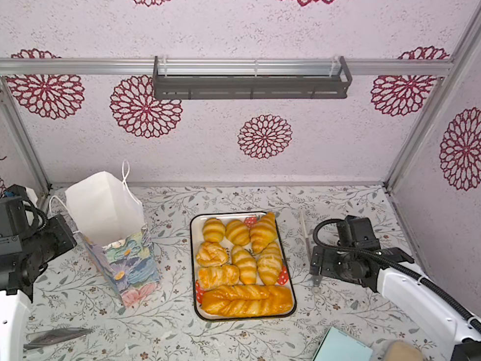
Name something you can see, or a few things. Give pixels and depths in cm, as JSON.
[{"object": "knotted bread", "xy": [208, 254], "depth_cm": 101.3}, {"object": "long braided bread loaf", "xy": [226, 300], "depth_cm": 92.6}, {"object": "mint green box", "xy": [339, 360], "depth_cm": 83.7}, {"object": "flaky pastry bread", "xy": [211, 276], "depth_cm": 96.0}]
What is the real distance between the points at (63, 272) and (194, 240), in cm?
37.9
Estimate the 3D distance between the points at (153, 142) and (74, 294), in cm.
51.6
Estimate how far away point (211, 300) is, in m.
0.937
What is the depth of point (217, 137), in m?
1.151
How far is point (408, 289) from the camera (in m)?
0.557
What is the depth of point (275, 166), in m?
1.243
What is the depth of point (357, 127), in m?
1.122
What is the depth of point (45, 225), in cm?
62.9
